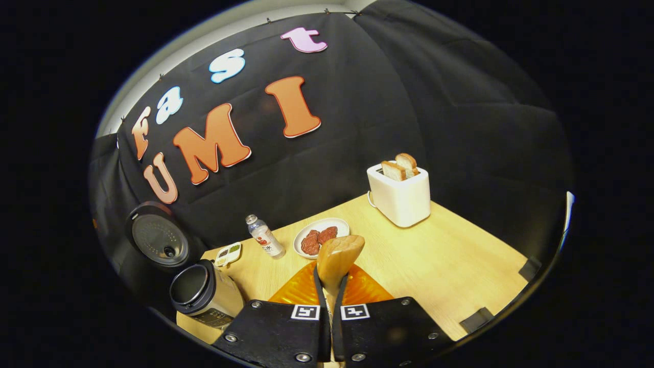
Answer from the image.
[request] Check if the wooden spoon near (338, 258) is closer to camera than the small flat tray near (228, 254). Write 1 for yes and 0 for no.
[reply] 1
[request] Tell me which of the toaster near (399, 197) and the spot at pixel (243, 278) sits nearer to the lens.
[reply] The toaster near (399, 197).
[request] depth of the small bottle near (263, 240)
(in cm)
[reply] Roughly 47.2 cm.
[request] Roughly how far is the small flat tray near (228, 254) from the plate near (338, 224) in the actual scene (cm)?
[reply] Roughly 54.4 cm.
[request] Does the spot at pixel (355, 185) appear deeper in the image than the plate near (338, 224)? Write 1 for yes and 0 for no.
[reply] 1
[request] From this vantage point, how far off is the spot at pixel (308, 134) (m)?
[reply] Roughly 0.642 m.
